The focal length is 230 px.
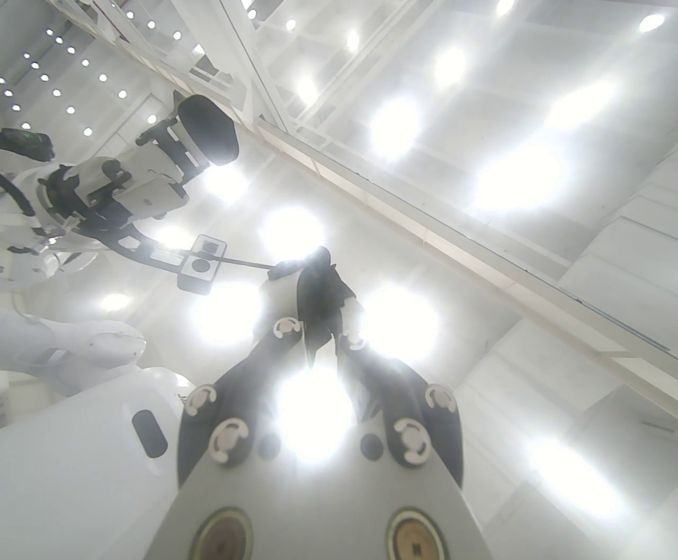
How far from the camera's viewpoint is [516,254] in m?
3.391

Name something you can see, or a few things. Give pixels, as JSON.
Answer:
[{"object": "zip tie", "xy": [249, 263]}]

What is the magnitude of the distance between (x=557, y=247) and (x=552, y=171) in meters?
1.081

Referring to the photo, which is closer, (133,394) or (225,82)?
(133,394)

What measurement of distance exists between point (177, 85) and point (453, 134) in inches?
267.05

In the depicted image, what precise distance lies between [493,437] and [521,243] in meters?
3.040

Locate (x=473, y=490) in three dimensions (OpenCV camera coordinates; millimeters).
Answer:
(2451, 3512, 3916)

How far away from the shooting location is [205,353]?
5.361m

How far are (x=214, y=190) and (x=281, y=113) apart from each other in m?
2.439

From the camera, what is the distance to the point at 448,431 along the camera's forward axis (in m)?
0.074

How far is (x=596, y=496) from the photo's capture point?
3.006 metres

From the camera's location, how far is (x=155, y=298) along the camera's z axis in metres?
5.481

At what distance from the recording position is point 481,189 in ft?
12.166

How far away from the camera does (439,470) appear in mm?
66

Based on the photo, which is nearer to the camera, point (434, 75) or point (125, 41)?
point (434, 75)

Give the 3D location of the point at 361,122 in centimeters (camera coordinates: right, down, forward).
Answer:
(71.1, -311.3, 472.4)

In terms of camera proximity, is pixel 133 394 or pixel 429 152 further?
pixel 429 152

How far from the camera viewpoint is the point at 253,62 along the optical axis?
4423 mm
